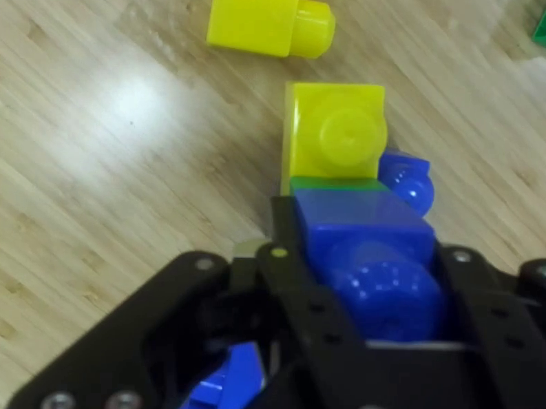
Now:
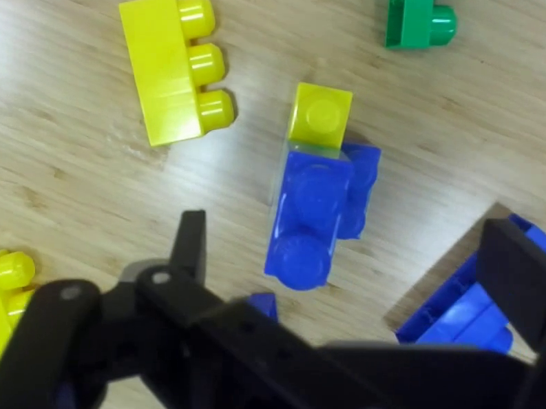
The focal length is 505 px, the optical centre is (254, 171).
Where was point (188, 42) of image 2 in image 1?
out of view
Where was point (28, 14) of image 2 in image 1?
out of view
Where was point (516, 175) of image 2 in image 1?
out of view
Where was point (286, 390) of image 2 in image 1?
on the gripper
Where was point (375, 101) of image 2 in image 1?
[492, 99]
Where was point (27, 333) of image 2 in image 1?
on the gripper
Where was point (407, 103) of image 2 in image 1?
[525, 116]
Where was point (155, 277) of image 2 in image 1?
on the gripper
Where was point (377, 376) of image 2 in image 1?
on the gripper
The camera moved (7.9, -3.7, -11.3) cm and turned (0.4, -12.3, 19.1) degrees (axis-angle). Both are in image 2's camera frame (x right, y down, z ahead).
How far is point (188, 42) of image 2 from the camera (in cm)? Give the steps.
In image 1: out of view, so can't triangulate
Depth ≈ 33.9 cm
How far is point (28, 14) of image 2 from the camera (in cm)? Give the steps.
In image 1: out of view, so can't triangulate
Depth ≈ 35.7 cm
